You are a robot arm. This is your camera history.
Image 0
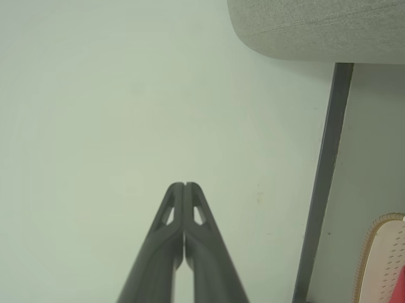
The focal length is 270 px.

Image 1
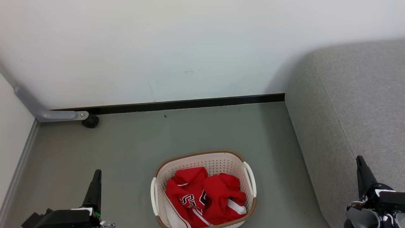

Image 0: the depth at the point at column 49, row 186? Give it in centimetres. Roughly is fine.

About 62 cm

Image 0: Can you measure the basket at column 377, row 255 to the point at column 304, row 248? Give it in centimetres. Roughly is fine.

About 42 cm

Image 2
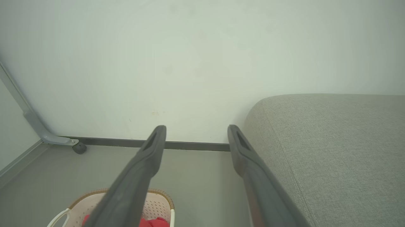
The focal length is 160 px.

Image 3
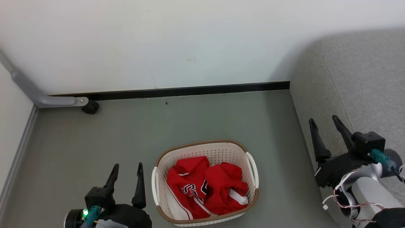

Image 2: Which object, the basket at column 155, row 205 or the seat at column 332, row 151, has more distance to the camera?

The basket

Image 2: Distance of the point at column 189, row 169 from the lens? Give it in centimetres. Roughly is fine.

About 68 cm

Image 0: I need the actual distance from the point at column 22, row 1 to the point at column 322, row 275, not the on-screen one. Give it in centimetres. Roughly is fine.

About 104 cm

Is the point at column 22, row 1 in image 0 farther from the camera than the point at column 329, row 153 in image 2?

Yes

